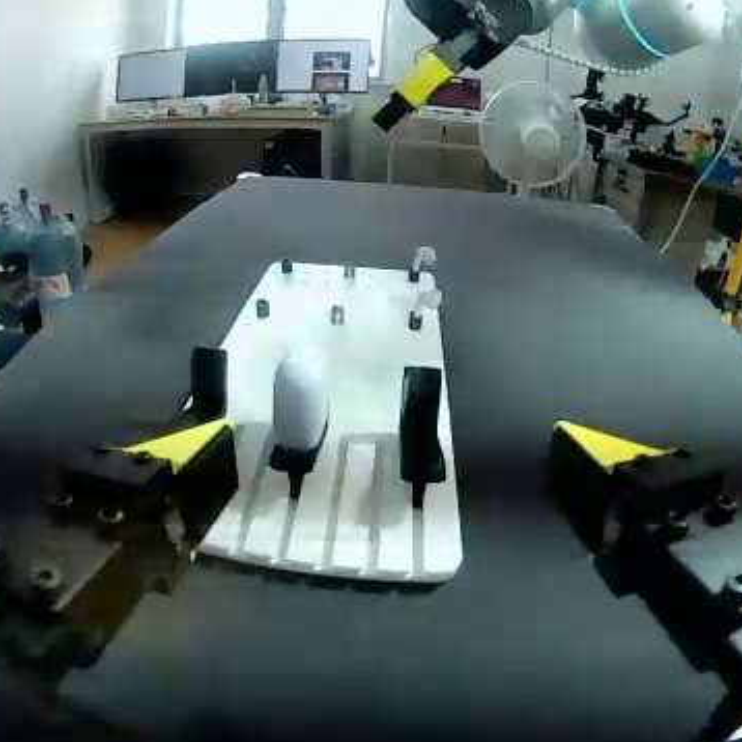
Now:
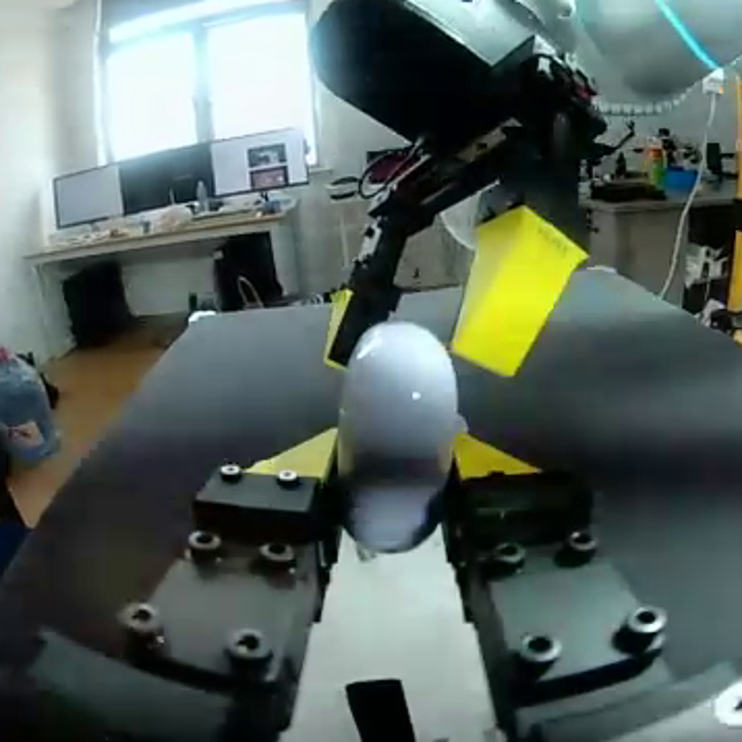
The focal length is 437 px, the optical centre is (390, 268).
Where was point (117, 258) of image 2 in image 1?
[170, 135]
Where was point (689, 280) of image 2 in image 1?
[705, 264]
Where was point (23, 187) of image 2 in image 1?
[88, 61]
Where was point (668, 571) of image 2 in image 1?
[554, 393]
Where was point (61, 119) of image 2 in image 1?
[134, 1]
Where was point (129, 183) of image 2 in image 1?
[194, 68]
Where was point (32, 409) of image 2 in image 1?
[65, 262]
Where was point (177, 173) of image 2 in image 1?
[241, 64]
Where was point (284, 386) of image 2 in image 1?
[307, 226]
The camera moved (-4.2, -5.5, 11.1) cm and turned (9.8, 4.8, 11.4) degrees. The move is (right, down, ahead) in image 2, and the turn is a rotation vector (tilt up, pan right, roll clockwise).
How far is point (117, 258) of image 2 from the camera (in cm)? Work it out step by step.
Same point in image 1: (170, 135)
Lens distortion: too large to triangulate
Depth by eye ≈ 266.9 cm
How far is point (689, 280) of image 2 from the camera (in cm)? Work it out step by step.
Same point in image 1: (705, 264)
Lens distortion: too large to triangulate
Depth by eye ≈ 139.8 cm
